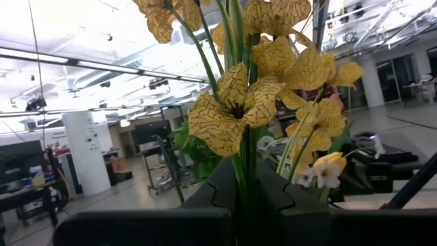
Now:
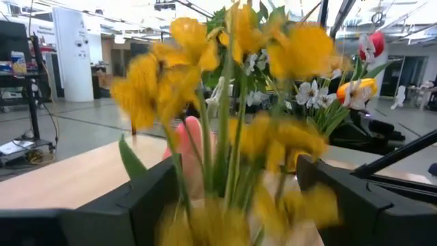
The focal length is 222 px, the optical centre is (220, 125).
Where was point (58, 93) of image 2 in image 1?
[76, 191]
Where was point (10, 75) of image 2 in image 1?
[31, 190]
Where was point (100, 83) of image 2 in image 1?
[114, 168]
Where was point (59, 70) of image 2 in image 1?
[74, 168]
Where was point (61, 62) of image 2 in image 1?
[75, 160]
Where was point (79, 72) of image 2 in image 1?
[93, 165]
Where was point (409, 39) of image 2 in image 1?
[388, 45]
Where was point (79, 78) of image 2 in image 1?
[94, 170]
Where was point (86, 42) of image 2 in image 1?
[95, 135]
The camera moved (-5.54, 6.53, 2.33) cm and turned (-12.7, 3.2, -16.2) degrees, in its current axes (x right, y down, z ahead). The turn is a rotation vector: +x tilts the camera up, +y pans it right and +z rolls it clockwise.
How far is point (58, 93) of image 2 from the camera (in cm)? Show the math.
Same point in image 1: (76, 191)
Lens distortion: small
Corrected for the turn = (76, 191) rotated by (12.7, -3.2, 16.2) degrees = (55, 97)
Disparity in y = 97 - 93 = 4 px, too small to triangulate
Depth by eye ~ 334.9 cm
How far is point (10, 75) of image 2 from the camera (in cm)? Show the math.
Same point in image 1: (31, 190)
Lens distortion: small
Corrected for the turn = (31, 190) rotated by (12.7, -3.2, 16.2) degrees = (7, 83)
Disparity in y = 83 - 75 = 8 px, too small to triangulate
Depth by eye ~ 175.8 cm
